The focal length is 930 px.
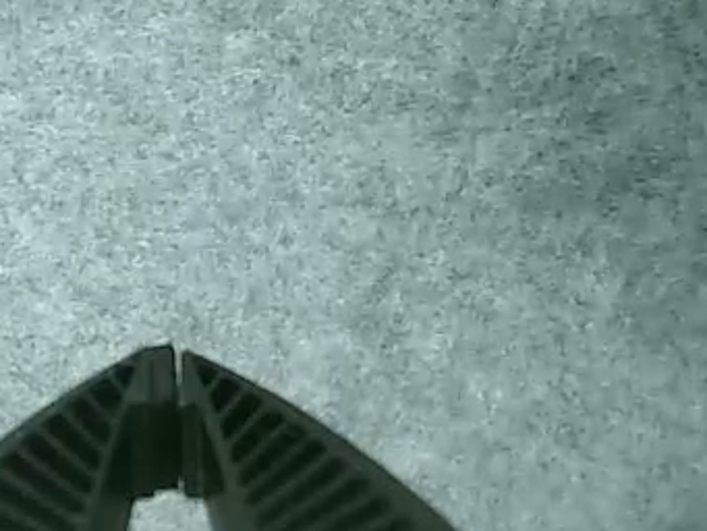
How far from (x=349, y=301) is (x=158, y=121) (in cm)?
7.1

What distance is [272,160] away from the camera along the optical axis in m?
0.248

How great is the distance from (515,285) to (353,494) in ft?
0.511

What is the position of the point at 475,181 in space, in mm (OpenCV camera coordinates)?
(31, -22, 245)

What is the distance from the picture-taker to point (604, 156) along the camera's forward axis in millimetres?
243

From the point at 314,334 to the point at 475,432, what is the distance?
48mm

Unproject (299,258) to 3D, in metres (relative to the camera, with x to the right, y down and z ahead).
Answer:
(-0.014, -0.002, 0.251)

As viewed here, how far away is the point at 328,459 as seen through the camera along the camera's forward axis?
0.340 feet

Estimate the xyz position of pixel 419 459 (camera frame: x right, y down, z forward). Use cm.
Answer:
(1.7, 5.1, 25.4)

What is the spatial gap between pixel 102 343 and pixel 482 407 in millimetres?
104

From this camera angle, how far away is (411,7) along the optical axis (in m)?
0.241

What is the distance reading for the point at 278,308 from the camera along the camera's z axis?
253 millimetres

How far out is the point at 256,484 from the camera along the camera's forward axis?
100 millimetres

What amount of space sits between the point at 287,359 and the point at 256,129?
63 millimetres

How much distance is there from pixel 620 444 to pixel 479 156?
0.080m

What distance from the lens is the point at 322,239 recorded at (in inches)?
9.85

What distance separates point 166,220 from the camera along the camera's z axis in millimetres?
252

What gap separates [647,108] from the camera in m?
0.241
